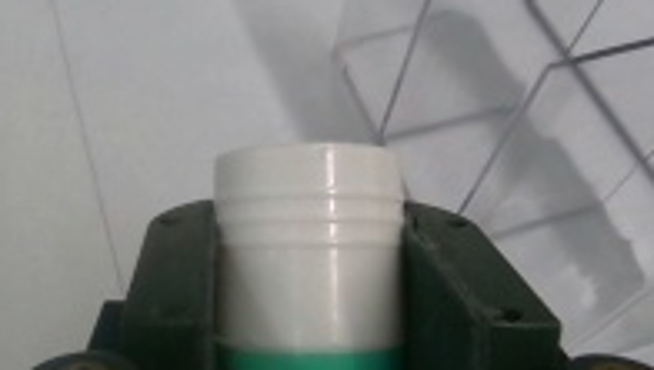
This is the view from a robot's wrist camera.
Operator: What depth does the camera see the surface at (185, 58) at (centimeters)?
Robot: 24.2
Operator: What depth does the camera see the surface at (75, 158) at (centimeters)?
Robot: 21.3
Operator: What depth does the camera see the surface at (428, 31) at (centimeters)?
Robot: 18.9
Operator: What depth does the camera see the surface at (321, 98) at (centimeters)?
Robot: 24.0
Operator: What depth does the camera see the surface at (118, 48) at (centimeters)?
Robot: 24.0
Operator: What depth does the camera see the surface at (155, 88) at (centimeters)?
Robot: 23.2
